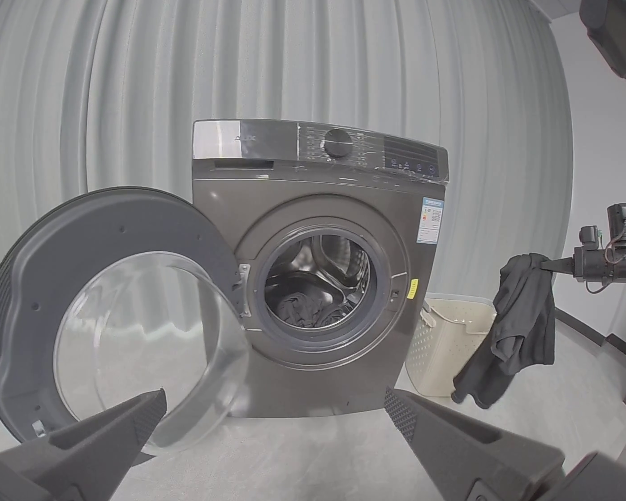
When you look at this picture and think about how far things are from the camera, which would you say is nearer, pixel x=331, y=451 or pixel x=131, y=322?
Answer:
pixel x=131, y=322
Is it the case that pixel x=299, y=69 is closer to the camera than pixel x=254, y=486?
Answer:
no
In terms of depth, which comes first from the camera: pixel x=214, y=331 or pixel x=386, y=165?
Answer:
pixel x=214, y=331
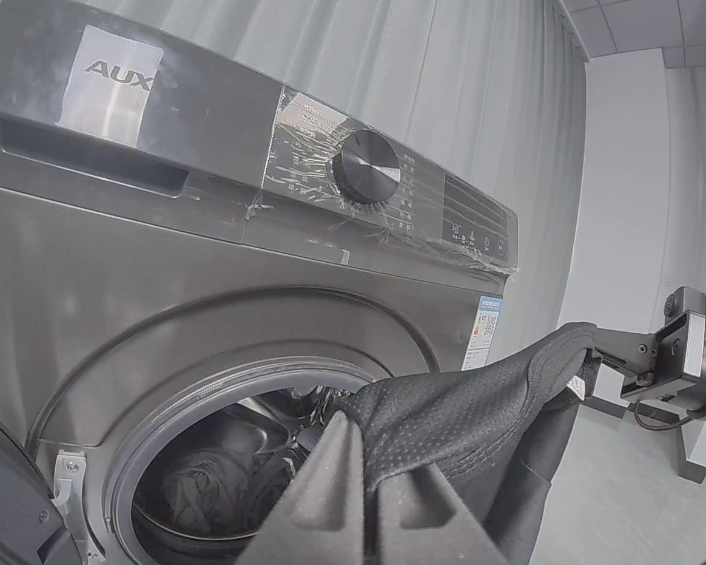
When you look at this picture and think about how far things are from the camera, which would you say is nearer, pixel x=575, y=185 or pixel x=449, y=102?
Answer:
pixel x=449, y=102
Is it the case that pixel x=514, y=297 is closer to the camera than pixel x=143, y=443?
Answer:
no
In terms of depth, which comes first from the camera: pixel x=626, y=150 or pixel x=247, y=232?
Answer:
pixel x=247, y=232
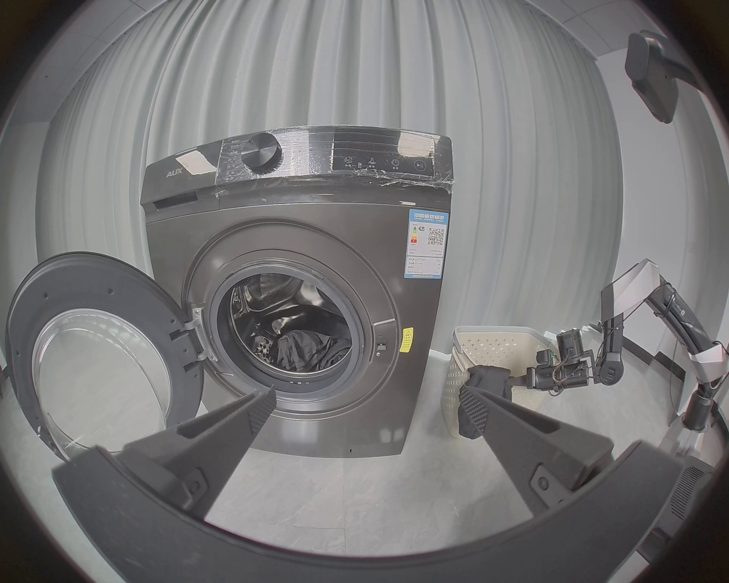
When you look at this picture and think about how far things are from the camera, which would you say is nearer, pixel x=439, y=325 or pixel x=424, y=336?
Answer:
pixel x=424, y=336
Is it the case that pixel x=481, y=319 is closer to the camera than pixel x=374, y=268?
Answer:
no
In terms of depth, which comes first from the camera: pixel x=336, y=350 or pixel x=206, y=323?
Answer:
pixel x=206, y=323
